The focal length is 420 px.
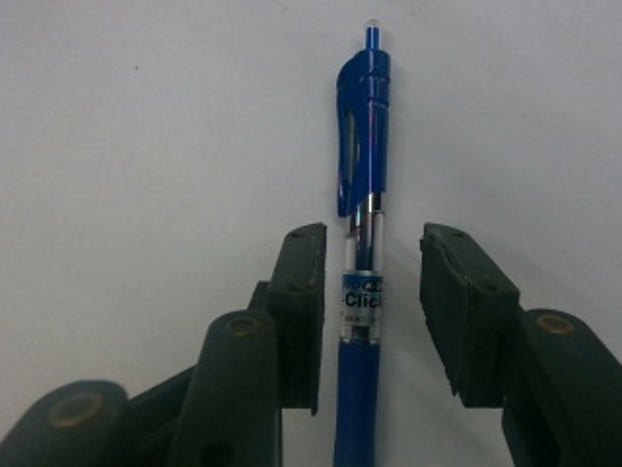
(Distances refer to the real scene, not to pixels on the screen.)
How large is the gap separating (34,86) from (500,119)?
0.154 meters

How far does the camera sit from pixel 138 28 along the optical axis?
144 mm

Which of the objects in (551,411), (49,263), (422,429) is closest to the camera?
(551,411)

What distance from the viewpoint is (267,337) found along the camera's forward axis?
6.8 cm

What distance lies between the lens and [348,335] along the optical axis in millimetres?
120

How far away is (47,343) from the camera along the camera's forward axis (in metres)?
0.139

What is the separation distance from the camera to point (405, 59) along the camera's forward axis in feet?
0.429

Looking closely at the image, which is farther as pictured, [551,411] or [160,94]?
[160,94]

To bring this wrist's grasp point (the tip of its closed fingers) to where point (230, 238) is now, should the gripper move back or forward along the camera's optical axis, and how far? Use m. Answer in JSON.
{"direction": "forward", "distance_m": 0.022}

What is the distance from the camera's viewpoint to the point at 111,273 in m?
0.138

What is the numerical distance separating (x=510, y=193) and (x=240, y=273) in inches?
3.37

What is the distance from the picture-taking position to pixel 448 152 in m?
0.127

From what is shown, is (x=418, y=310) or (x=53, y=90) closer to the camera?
(x=418, y=310)

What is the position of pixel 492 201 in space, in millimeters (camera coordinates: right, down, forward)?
(55, -10, 124)

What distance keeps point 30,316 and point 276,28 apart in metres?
0.122

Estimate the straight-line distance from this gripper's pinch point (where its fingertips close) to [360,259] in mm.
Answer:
10

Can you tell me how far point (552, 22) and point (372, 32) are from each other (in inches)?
2.22

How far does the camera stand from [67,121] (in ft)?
0.476

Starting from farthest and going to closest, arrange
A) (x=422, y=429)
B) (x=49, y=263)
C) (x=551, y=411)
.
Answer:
1. (x=49, y=263)
2. (x=422, y=429)
3. (x=551, y=411)

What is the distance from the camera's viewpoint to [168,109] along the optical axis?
140 millimetres

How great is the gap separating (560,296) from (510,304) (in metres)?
0.065

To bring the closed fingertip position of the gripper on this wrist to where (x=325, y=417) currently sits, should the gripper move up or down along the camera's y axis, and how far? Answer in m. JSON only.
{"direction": "down", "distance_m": 0.048}

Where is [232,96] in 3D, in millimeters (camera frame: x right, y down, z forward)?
(-25, -44, 138)

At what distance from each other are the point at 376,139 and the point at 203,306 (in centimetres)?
7.3

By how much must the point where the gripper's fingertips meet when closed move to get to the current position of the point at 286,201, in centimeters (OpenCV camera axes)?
(-2.3, -1.6, 2.1)

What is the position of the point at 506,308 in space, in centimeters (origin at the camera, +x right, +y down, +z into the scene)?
(3.2, 1.2, 6.8)
